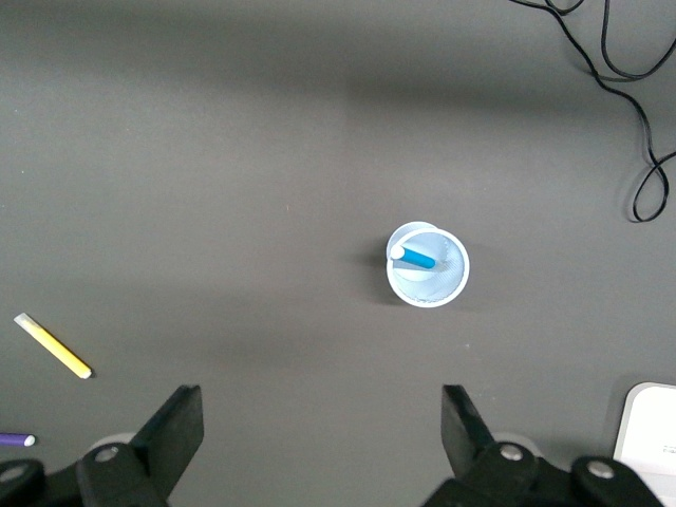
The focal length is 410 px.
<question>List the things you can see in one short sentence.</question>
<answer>I can see a white cup, blue, yellow and purple markers, a black cable, a white object with rounded corners and two black gripper fingers.</answer>
<question>What is the true 3D distance from the spot at (x=337, y=432) to the spot at (x=249, y=185) (centimetres)?</question>
<answer>About 37.0 centimeters, straight-line.</answer>
<question>What's the distance between the spot at (x=266, y=55) and the blue marker near (x=414, y=257) (centimetres)?</question>
<answer>approx 32.0 centimeters</answer>
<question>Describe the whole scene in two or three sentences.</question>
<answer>A robot gripper's two black fingers reach in from the bottom of the view over a plain grey surface. A white cup holding a blue marker stands near the middle, with a yellow marker and a purple one over to the left. A black cable curls across the top right, and part of a white object with rounded corners shows at the lower right.</answer>
<question>Give me the depth of the blue marker near (x=414, y=257). Report lengths in centimetres.</question>
<answer>About 46.1 centimeters.</answer>
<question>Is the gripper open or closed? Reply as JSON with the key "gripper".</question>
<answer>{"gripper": "open"}</answer>
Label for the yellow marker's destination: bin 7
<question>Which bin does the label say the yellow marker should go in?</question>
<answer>The label says it should go in bin 7.</answer>
<question>how far away is the spot at (x=249, y=185) from the camera in this shot
Report lengths in centimetres.</question>
<answer>About 54.6 centimeters from the camera.</answer>
